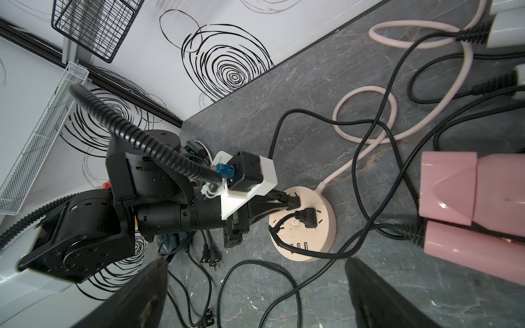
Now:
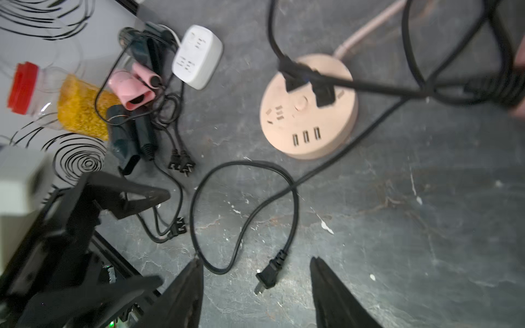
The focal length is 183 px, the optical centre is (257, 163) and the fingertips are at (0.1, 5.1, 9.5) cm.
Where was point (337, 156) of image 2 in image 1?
[325, 267]
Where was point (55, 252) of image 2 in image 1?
out of view
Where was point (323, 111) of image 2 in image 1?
[309, 230]
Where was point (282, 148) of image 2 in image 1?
[284, 254]
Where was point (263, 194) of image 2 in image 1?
[274, 292]
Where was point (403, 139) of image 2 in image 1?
[367, 258]
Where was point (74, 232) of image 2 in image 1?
out of view
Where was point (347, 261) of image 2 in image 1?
out of view
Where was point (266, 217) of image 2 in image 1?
[277, 315]
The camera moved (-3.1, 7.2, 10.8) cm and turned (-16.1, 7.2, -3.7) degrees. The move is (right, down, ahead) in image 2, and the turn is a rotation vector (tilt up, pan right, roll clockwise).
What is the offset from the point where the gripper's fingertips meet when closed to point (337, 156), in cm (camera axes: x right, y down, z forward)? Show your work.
In image 1: (325, 267)
Lens distortion: small, but non-square pixels can throw off triangulation
Depth by eye ≈ 20.4 cm
Right of the camera = (x - centre x) * depth / focal length = (337 - 257) * 20.4 / 183 = 8.9 cm
Down from the camera = (y - centre y) * depth / focal length = (156 - 163) * 20.4 / 183 = -0.8 cm
Offset = (right, down, depth) - fingertips = (8.9, -0.8, 20.4) - (0.1, 5.1, 9.5) = (8.8, -5.9, 10.9) cm
Between the fingers? no
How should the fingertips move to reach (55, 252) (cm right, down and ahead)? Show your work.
In image 1: out of view, so can't triangulate
Depth by eye ≈ 16.0 cm
Right of the camera ≈ -17.7 cm
Down from the camera ≈ 7.3 cm
Offset = (right, down, depth) - fingertips = (-17.7, 7.3, 16.0) - (0.1, 5.1, 9.5) = (-17.8, 2.2, 6.5) cm
Between the fingers? no
